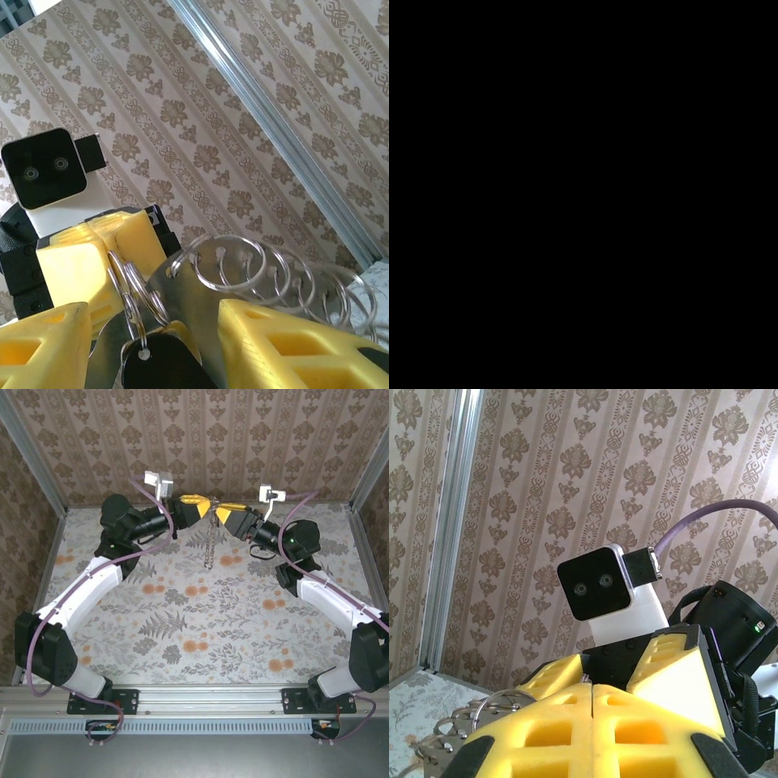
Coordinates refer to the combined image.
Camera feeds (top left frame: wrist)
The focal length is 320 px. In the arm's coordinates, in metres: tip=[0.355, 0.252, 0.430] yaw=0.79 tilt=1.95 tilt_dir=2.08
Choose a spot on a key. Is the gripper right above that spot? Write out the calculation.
Key: at (152, 365)
Going straight down, the gripper lands at: (181, 352)
Offset right in the picture ~ -0.009 m
Offset up in the picture ~ 0.001 m
Picture right, in the arm's axes = (cos(yaw), sin(yaw)) = (cos(0.79), sin(0.79)) = (0.704, 0.710)
Picture up, in the arm's axes = (-sin(yaw), cos(yaw)) = (-0.710, 0.704)
Move = offset right * picture right + offset up * picture up = -0.009 * (0.704, 0.710) + 0.001 * (-0.710, 0.704) = (-0.007, -0.006) m
New position = tip + move = (0.355, 0.252) + (-0.007, -0.006) = (0.348, 0.246) m
Length of the move = sqrt((-0.007)**2 + (-0.006)**2) = 0.009 m
Lined up (within 0.02 m)? 0.009 < 0.02, so yes
